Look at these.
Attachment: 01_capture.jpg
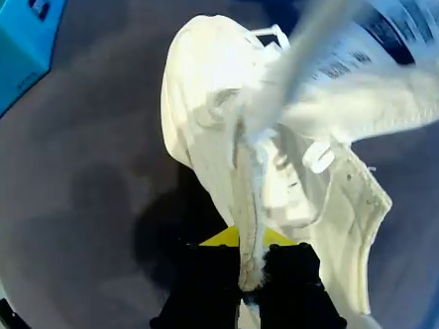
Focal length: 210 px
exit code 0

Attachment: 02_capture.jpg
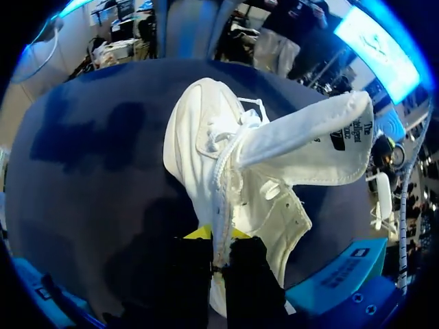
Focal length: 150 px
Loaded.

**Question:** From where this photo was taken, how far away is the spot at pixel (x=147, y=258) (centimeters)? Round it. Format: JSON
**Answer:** {"estimate_cm": 18}

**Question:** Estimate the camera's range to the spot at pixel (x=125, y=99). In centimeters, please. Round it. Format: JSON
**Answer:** {"estimate_cm": 26}

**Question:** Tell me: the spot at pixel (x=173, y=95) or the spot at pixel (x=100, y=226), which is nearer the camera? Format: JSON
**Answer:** {"estimate": "spot at pixel (x=100, y=226)"}

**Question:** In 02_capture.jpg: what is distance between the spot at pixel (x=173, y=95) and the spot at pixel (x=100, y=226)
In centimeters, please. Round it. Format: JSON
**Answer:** {"estimate_cm": 31}

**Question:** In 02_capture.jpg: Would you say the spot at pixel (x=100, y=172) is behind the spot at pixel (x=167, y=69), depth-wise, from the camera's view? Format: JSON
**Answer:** {"estimate": false}

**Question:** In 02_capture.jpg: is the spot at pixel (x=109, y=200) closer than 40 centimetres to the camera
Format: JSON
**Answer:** {"estimate": true}

